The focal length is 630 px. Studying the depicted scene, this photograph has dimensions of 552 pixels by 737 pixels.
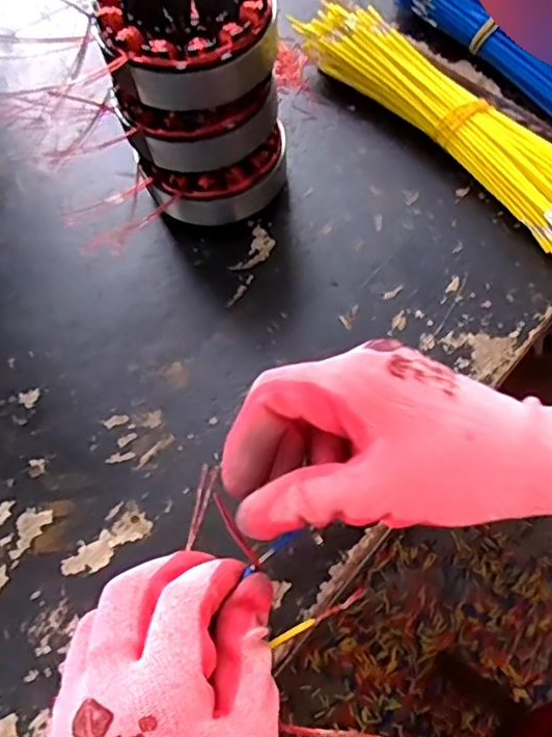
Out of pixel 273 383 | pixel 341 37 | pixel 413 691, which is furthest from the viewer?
pixel 413 691

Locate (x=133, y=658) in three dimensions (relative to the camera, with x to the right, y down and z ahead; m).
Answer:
(-0.048, 0.098, 0.211)

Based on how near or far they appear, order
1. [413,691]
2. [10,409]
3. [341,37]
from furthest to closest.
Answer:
[413,691] > [341,37] > [10,409]

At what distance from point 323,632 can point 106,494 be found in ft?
1.859

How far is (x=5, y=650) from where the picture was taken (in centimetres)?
29.8

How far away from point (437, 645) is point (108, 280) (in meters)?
0.647

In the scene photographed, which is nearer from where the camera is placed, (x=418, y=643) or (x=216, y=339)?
(x=216, y=339)

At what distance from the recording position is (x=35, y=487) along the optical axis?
33.6 cm

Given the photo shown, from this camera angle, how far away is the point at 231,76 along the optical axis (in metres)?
0.328

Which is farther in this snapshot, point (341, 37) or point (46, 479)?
point (341, 37)

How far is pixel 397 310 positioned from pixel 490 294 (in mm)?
56

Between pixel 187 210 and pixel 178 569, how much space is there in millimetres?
225

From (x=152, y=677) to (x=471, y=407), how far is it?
0.464 feet

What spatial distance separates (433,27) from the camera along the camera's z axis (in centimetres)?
45.5

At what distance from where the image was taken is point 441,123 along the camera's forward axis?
40.0cm

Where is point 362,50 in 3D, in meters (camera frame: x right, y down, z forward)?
(0.057, -0.206, 0.424)

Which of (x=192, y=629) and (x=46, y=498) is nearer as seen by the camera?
(x=192, y=629)

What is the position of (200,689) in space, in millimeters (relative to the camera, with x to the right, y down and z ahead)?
(-25, 106, 203)

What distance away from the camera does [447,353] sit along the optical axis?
354 millimetres

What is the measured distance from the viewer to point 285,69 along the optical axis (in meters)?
0.457

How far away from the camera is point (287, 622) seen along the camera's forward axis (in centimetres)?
29.4

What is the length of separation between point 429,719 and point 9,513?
2.121 feet

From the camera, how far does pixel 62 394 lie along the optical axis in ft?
1.184
